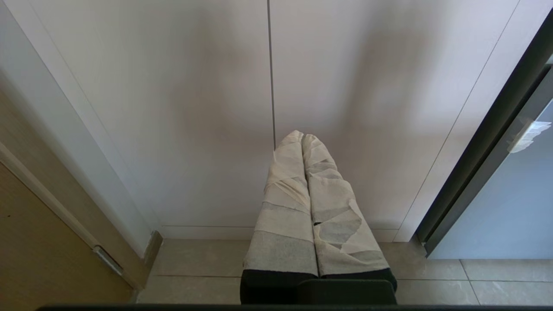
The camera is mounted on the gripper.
Prompt: I'd like the distance from the camera to the spot at x=38, y=58. (in centimeters)
Response: ~57 centimetres

Prompt: I'd like the distance from the camera to the spot at x=187, y=235. (in centimeters)
Response: ~111 centimetres

Prompt: I'd like the distance from the camera to the spot at x=214, y=218. (in centimeters)
Response: ~102 centimetres

Prompt: I'd like the distance from the camera to the spot at x=375, y=192. (in centimeters)
Response: ~90 centimetres

Prompt: I'd like the distance from the camera to the spot at x=532, y=115. (in centimeters)
Response: ~60 centimetres

